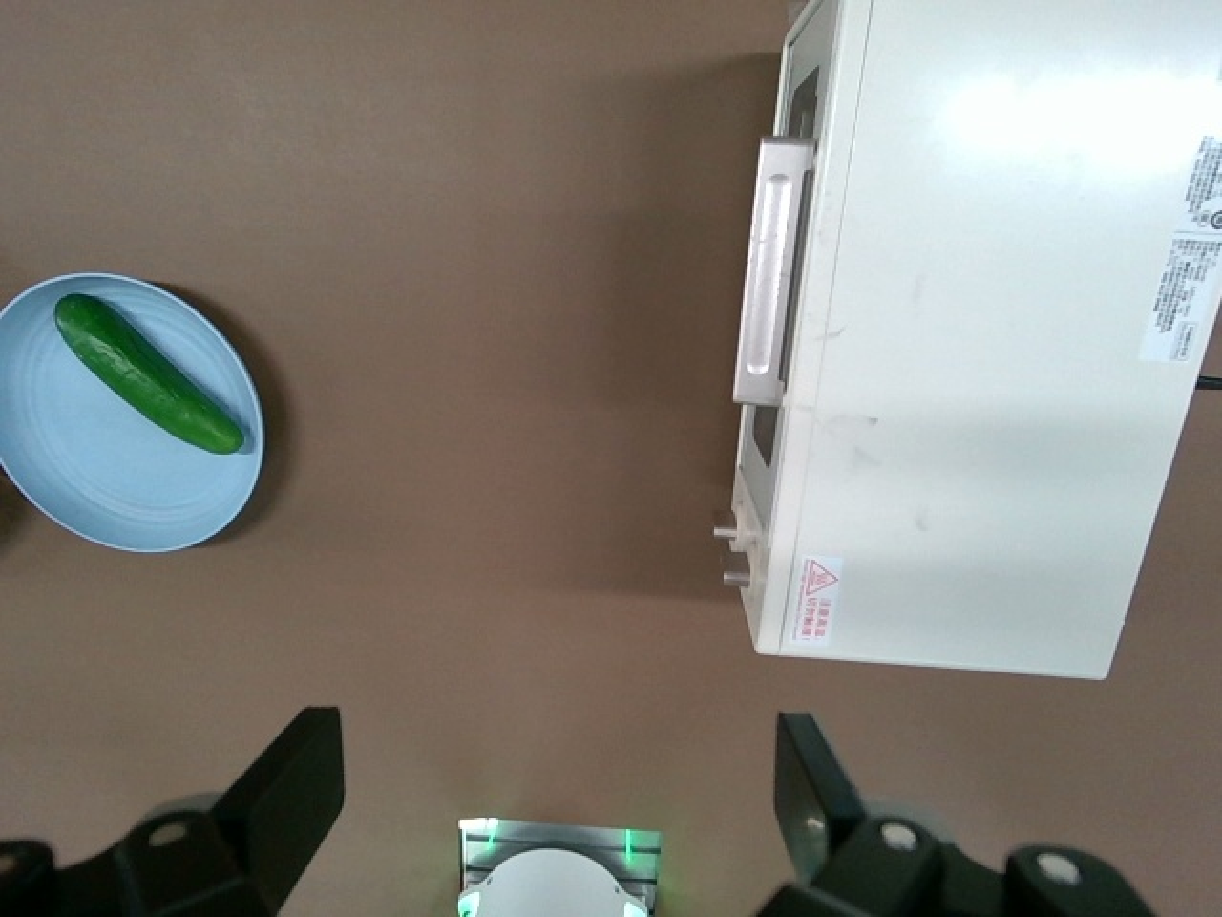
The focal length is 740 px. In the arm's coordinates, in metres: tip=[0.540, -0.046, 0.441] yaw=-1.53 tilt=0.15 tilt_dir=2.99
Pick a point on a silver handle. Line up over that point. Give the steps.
Silver handle: pixel (787, 157)
Going straight down, the gripper lands at: (625, 375)
Offset right in the picture ≈ 0.086 m
Offset up in the picture ≈ 0.137 m
Picture right, in the arm's axes = (cos(yaw), sin(yaw)) = (cos(-1.53), sin(-1.53)) = (0.041, -0.999)
Picture up, in the arm's axes = (-sin(yaw), cos(yaw)) = (0.999, 0.041)
Move = offset right · picture right + offset up · picture up = 0.086 · (0.041, -0.999) + 0.137 · (0.999, 0.041) = (0.140, -0.080) m
New position = tip + move = (0.540, -0.046) + (0.140, -0.080) = (0.680, -0.126) m
Distance to move = √(0.140² + (-0.080)²) = 0.161 m
Already lined up (within 0.02 m)? 0.161 ≥ 0.02, so no
